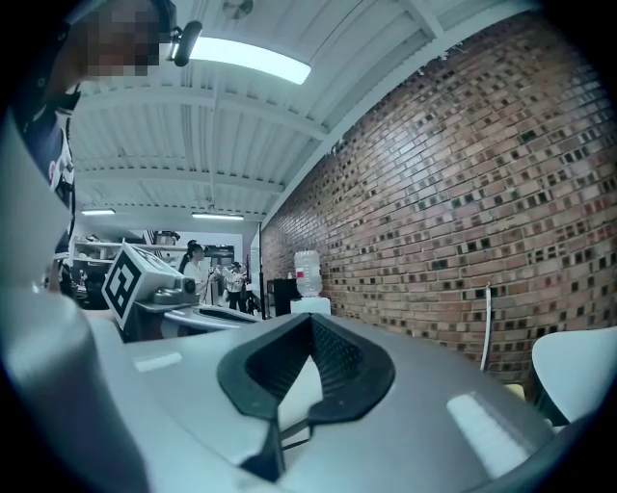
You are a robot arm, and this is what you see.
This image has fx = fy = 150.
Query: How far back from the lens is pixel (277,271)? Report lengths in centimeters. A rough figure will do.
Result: 281
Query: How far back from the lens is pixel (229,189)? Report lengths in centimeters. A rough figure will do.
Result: 270
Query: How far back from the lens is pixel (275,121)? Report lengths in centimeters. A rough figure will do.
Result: 130
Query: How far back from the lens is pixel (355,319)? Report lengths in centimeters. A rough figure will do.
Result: 114
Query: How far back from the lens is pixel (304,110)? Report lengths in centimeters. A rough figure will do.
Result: 136
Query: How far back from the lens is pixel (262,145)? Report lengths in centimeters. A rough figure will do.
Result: 181
